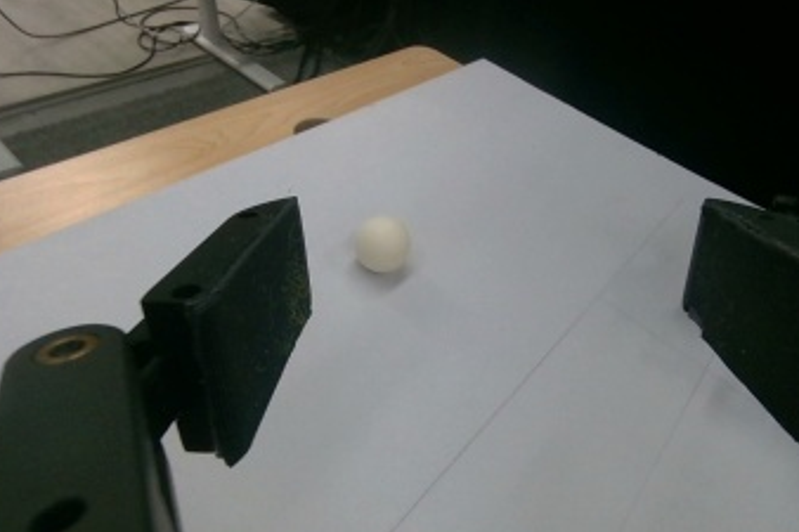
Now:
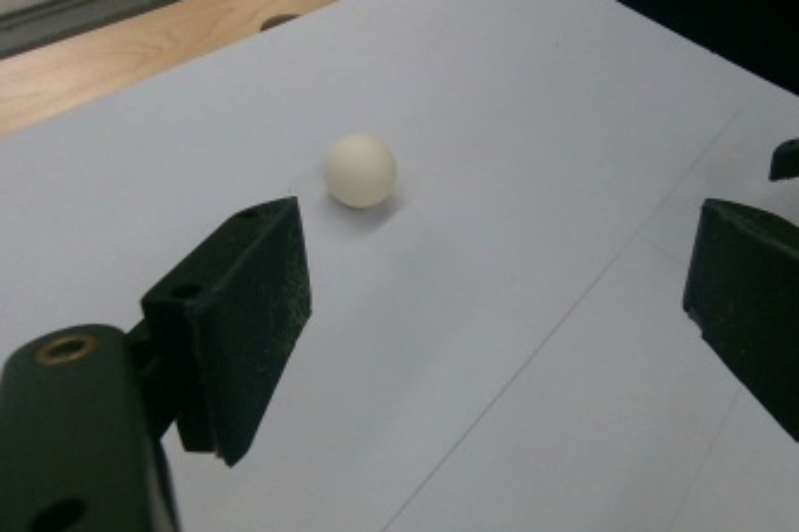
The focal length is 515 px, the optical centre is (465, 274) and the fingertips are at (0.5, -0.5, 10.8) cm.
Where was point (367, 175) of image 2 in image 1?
[387, 247]
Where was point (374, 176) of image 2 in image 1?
[392, 247]
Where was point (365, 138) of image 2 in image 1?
[386, 218]
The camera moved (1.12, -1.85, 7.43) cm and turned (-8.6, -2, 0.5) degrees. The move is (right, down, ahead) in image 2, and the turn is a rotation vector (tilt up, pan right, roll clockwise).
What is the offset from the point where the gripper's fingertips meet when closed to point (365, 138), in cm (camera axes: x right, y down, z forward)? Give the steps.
Match in image 1: (386, 218)
Lens distortion: small
With the camera's turn undone = (386, 218) rotated by (8.6, 2, -0.5) degrees = (402, 139)
Parallax in x = 402 - 365 = 37 px
Pixels from centre = 402 - 465 = -63 px
Depth = (focal length * move right - pixels from centre * move ahead) / parallax = (515 * 1.12 - (-63) * 7.43) / 37 = (576.8 - (-468.09)) / 37 = 1044.89 / 37 = 28.2 cm
Right of the camera = (x - centre x) * depth / focal length = (365 - 465) * 28.2 / 515 = -5.5 cm
Down from the camera = (y - centre y) * depth / focal length = (138 - 274) * 28.2 / 515 = -7.4 cm
From the fingertips = (right, down, depth) - fingertips = (-5.5, -7.4, 28.2) - (0.5, -0.5, 10.8) = (-6.0, -6.9, 17.4) cm
Between the fingers? no
